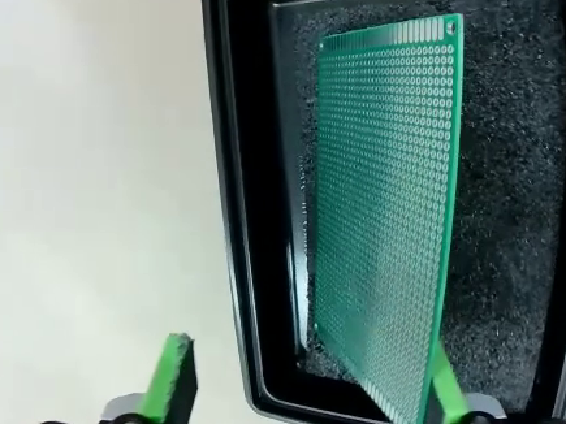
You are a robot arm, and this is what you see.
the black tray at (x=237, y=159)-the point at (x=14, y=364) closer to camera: the black tray at (x=237, y=159)
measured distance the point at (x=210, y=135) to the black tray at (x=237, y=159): 0.04 meters
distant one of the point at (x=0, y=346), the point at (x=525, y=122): the point at (x=0, y=346)
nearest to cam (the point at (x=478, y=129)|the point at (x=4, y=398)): the point at (x=478, y=129)
